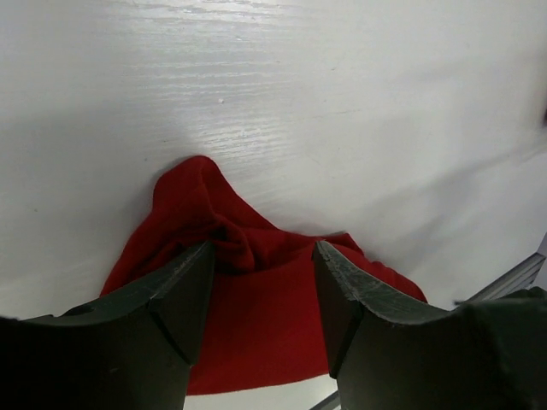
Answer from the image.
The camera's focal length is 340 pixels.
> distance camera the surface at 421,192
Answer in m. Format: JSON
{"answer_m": 0.288}
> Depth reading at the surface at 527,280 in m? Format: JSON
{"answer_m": 0.656}
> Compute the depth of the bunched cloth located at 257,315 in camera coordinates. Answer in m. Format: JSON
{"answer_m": 0.174}
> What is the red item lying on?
The red cloth is lying on a pale, flat surface.
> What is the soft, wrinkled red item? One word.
Cloth
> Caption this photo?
A robot gripper reaches toward a crumpled red cloth on a pale tabletop.
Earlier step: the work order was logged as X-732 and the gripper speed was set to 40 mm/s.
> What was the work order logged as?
The work order was logged as X-732.
